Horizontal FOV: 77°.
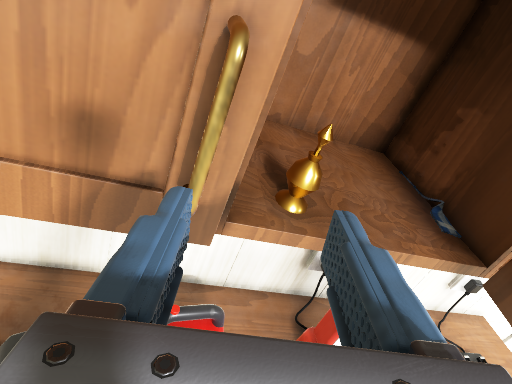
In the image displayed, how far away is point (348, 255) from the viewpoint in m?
0.118

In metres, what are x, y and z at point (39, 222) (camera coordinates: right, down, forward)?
(-0.426, 0.060, 0.633)

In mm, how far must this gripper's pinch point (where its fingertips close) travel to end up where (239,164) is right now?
96

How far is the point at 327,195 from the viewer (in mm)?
411

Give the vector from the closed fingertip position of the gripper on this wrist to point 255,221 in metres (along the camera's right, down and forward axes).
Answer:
(-0.002, 0.013, 0.162)

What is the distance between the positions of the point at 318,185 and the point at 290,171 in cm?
3.3

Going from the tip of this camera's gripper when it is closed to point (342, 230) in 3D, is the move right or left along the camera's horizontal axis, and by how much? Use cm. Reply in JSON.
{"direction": "right", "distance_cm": 3.4}

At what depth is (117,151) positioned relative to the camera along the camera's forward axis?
0.227m

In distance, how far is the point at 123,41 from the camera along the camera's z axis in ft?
0.613

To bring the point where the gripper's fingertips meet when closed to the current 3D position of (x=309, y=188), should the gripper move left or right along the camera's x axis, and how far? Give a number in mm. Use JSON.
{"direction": "right", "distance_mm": 54}

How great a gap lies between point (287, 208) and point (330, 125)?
9.8 centimetres

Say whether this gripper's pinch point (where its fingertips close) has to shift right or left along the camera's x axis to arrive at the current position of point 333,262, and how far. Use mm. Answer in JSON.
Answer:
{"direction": "right", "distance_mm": 32}

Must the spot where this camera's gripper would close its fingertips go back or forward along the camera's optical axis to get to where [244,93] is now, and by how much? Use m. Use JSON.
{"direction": "forward", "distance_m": 0.057}

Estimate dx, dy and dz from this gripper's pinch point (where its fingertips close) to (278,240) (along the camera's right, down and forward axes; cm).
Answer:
(2.1, 3.3, 17.1)

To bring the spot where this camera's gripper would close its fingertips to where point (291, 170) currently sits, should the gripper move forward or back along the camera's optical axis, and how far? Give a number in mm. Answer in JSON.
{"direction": "forward", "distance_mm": 187}

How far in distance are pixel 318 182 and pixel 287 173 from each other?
0.034 metres

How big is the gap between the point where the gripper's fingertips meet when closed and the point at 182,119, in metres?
0.103

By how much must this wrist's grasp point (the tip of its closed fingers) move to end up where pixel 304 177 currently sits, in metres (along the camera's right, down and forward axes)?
(0.048, -0.030, 0.177)

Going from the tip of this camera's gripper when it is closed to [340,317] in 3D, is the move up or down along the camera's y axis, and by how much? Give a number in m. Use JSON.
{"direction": "down", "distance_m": 0.031}

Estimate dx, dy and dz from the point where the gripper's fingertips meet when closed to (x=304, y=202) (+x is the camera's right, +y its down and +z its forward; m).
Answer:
(0.053, -0.004, 0.208)
